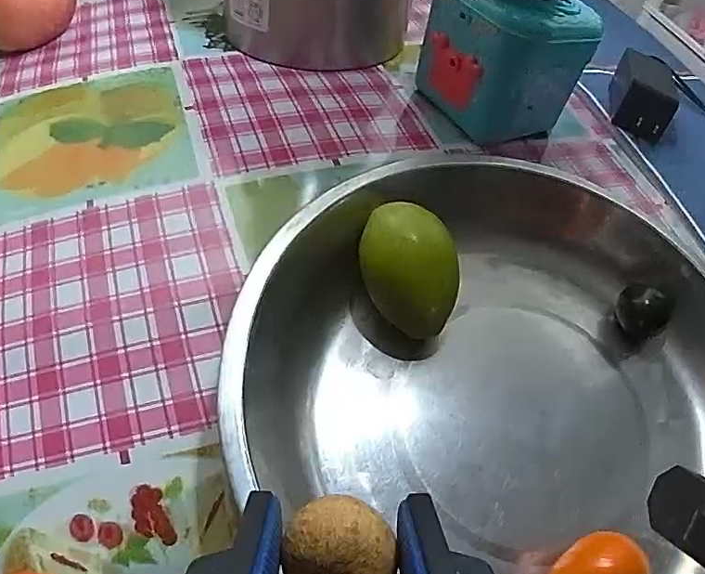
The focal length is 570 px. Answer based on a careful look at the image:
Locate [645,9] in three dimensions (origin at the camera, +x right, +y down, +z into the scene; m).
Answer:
(0.338, -0.333, 0.547)

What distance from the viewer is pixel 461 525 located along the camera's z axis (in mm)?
185

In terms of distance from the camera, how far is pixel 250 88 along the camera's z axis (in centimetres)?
31.8

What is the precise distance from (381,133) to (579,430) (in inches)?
7.27

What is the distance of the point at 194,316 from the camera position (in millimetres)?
222

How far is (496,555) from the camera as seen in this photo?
0.180 m

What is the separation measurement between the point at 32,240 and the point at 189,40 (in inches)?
7.49

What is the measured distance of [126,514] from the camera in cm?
17.1

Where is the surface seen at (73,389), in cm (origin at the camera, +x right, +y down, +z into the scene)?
(-10.6, 3.7, 19.6)

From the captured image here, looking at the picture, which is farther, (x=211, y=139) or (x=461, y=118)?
(x=461, y=118)

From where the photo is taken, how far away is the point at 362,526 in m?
0.109

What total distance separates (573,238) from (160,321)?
0.629 ft

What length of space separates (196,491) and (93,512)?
0.038 meters

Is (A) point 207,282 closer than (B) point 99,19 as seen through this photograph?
Yes

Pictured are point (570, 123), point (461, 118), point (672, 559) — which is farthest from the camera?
point (570, 123)

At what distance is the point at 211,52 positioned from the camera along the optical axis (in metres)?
0.345

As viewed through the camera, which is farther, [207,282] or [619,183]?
[619,183]

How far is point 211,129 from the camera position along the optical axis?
0.952ft

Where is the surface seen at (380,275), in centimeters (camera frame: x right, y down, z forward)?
(1.1, -0.4, 21.5)

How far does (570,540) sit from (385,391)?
3.59 inches

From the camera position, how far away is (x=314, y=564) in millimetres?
104

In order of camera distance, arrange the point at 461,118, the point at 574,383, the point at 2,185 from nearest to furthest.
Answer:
1. the point at 574,383
2. the point at 2,185
3. the point at 461,118

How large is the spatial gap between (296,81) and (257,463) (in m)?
0.245
